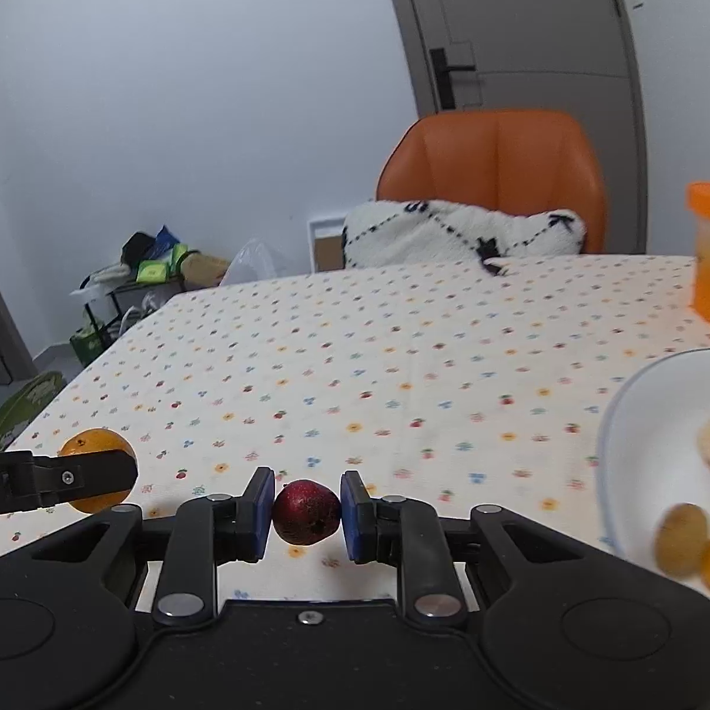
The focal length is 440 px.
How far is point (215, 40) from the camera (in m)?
1.302
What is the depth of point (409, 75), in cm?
125.5
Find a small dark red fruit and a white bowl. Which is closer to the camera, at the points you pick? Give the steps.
Small dark red fruit: pixel (305, 512), depth ~ 11.7 cm
White bowl: pixel (650, 408), depth ~ 16.4 cm
Depths: 11.7 < 16.4
Closer to the camera: small dark red fruit
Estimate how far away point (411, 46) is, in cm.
118.0
